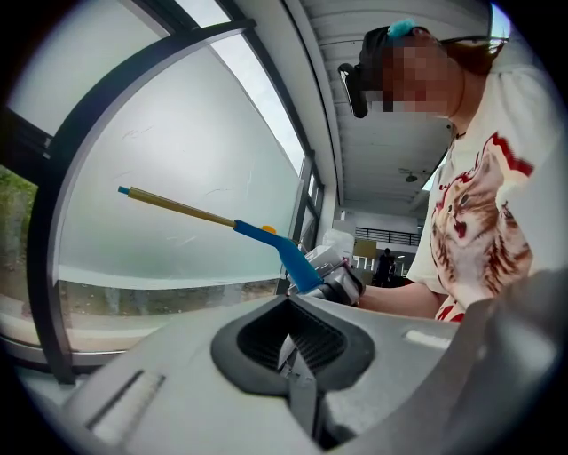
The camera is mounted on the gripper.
- How far off is the squeegee at (284, 249) from whoever took this picture?
- Looks like 0.18 m.
- Is the spot at (269, 241) nearer the camera than the spot at (342, 192), or is it the reverse?
- The spot at (269, 241), by the look of it.
- Which is nearer in depth, the spot at (334, 145) or the spot at (322, 179)?
- That's the spot at (334, 145).
- I wonder if the spot at (386, 154) is further away from the camera than the spot at (168, 250).
- Yep.
- Need depth of the spot at (359, 169) from the camera.
- Roughly 2.12 m from the viewpoint.
